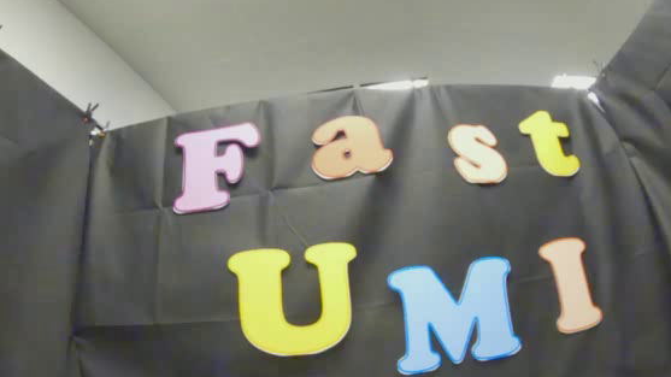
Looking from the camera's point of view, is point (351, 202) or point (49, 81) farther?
point (49, 81)

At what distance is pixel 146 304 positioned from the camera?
995mm

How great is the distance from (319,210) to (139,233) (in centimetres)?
60.2

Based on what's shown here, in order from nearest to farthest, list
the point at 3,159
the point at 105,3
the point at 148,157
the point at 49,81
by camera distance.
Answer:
the point at 3,159 → the point at 148,157 → the point at 49,81 → the point at 105,3

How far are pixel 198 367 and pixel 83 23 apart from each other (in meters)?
2.957

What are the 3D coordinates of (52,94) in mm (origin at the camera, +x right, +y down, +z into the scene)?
(-1059, -486, 1175)

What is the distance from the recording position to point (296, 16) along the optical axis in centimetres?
257.9

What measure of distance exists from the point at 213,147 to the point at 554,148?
120.8cm

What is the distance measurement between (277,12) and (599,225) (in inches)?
97.78

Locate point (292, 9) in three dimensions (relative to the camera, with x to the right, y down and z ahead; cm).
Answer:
(-24.5, -149.6, 251.7)

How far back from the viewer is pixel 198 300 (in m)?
0.997

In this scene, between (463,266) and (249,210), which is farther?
(249,210)

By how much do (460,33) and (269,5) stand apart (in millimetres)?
1393

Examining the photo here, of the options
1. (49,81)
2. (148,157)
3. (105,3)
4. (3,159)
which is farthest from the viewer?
(105,3)

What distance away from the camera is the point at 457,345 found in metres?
0.887

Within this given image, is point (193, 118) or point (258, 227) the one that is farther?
point (193, 118)

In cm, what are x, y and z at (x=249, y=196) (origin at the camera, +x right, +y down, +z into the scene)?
(-26.5, 2.7, 118.0)

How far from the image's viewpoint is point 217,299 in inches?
39.23

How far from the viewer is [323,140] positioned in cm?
126.7

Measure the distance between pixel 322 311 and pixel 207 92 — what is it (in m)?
2.891

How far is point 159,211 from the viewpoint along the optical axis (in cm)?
117.9

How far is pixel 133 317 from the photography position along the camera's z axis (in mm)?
972

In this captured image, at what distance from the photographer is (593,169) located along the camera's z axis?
1.198 metres
